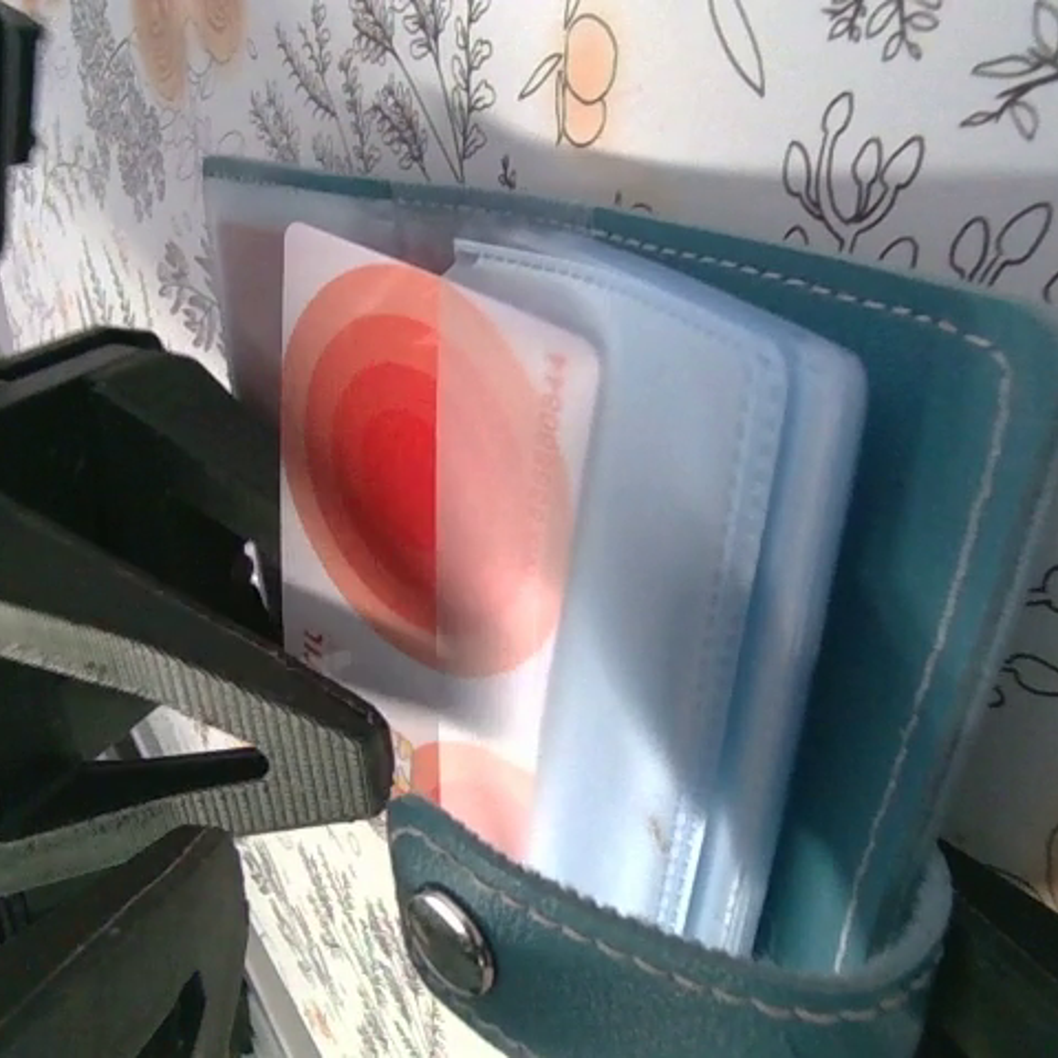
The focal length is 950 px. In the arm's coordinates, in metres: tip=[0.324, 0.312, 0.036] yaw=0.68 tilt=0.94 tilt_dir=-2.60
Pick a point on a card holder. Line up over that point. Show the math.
Card holder: at (569, 981)
Going straight down, the gripper lands at: (600, 853)
Error right in the picture ≈ 0.018 m (measured parallel to the ground, though from here the point appears left of the landing spot)
Error up in the picture ≈ 0.006 m (measured parallel to the ground, though from here the point appears below the landing spot)
Picture right, in the arm's axes = (cos(yaw), sin(yaw)) = (cos(0.68), sin(0.68)) = (0.778, 0.629)
Picture up, in the arm's axes = (-sin(yaw), cos(yaw)) = (-0.629, 0.778)
Move = error right × picture right + error up × picture up = 0.018 × (0.778, 0.629) + 0.006 × (-0.629, 0.778) = (0.010, 0.016) m
Target = tip + move = (0.324, 0.312) + (0.010, 0.016) = (0.334, 0.328) m
Length of the move = √(0.010² + 0.016²) = 0.019 m
Lined up to begin with (within 0.02 m)? 0.019 < 0.02, so yes
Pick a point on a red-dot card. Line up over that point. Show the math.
Red-dot card: at (439, 386)
Going straight down, the gripper lands at: (600, 853)
Error right in the picture ≈ -0.032 m
Error up in the picture ≈ 0.044 m
Picture right, in the arm's axes = (cos(yaw), sin(yaw)) = (cos(0.68), sin(0.68)) = (0.778, 0.629)
Picture up, in the arm's axes = (-sin(yaw), cos(yaw)) = (-0.629, 0.778)
Move = error right × picture right + error up × picture up = -0.032 × (0.778, 0.629) + 0.044 × (-0.629, 0.778) = (-0.053, 0.014) m
Target = tip + move = (0.324, 0.312) + (-0.053, 0.014) = (0.271, 0.326) m
Length of the move = √((-0.053)² + 0.014²) = 0.055 m
Lined up to begin with (within 0.02 m)? 0.055 ≥ 0.02, so no
